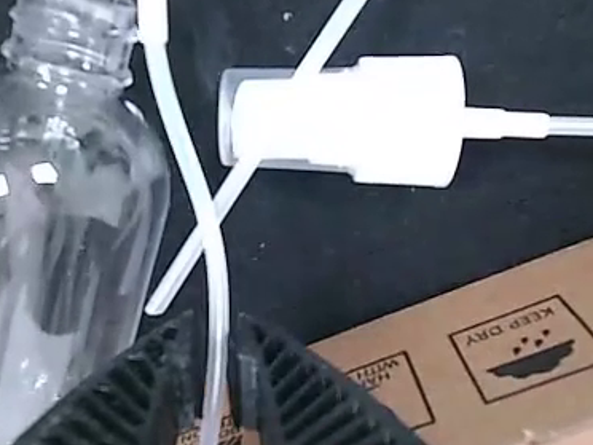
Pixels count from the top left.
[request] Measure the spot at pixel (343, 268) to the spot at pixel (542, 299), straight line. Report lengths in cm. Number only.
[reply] 4
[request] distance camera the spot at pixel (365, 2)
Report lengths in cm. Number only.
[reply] 14
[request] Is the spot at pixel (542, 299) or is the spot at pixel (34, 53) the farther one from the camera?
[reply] spot at pixel (542, 299)
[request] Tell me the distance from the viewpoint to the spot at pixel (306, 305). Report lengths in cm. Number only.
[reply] 16
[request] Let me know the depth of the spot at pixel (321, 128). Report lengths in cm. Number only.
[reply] 13
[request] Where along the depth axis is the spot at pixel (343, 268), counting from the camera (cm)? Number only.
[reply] 16
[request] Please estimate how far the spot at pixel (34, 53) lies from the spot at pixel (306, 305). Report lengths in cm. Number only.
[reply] 8
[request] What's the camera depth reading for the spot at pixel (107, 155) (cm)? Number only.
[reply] 12
